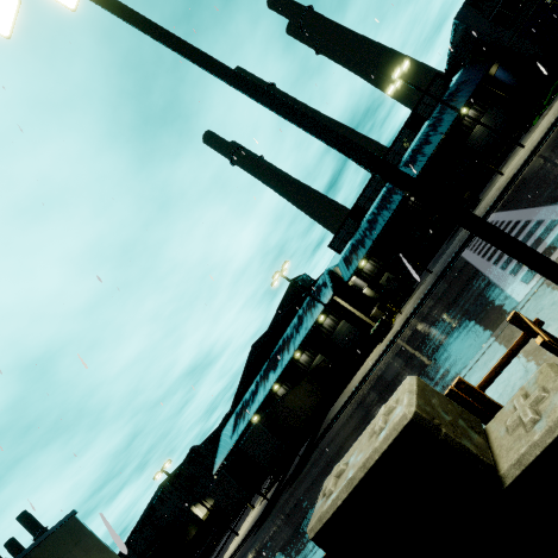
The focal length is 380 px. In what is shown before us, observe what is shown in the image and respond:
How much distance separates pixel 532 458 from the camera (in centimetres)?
322

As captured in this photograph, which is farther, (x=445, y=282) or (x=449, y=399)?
(x=445, y=282)

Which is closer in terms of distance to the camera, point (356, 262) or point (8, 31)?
point (8, 31)

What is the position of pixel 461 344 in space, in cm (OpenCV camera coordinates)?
(543, 195, 1099)

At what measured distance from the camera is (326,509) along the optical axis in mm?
4061

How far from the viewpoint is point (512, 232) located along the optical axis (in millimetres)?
13844

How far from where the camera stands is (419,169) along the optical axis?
1385 inches

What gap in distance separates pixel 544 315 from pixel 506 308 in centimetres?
301

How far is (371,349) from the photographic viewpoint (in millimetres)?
38861

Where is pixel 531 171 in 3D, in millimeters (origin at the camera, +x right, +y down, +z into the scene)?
(12434, -5249, 18024)

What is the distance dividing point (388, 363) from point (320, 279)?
18.9 m

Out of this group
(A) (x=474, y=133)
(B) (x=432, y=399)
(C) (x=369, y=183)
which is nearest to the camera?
(B) (x=432, y=399)

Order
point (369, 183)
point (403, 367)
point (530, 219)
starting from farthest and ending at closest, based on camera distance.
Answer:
point (369, 183), point (403, 367), point (530, 219)

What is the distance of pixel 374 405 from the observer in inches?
683

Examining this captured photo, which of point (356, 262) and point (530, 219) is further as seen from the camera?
point (356, 262)

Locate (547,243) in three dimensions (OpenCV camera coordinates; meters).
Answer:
(7.06, -0.93, 9.57)

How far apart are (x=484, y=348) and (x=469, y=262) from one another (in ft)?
36.5

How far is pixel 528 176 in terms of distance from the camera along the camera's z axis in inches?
701

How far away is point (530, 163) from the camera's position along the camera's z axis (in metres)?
19.9

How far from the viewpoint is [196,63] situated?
4.80 meters

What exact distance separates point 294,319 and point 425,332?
2473 cm

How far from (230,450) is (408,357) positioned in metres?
28.5

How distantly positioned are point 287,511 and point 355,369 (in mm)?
20458
